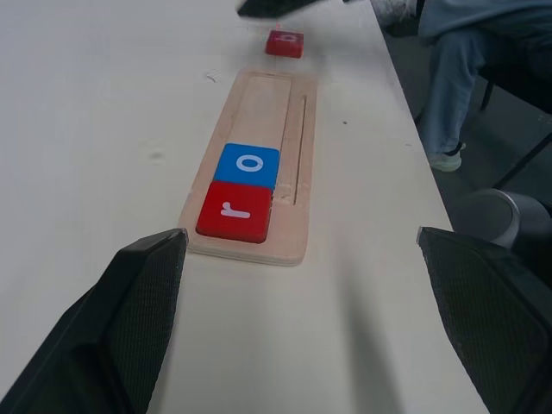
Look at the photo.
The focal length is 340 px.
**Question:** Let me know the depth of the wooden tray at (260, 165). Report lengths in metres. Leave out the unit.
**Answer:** 0.161

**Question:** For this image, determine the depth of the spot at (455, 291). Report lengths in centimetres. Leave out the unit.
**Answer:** 8.3

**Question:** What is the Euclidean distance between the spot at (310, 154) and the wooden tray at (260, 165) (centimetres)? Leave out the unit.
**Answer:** 3.2

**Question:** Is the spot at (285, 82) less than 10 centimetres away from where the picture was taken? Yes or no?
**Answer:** No

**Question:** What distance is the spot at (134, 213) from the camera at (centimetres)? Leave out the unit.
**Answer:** 14.8

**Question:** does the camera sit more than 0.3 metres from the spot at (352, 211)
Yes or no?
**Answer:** No

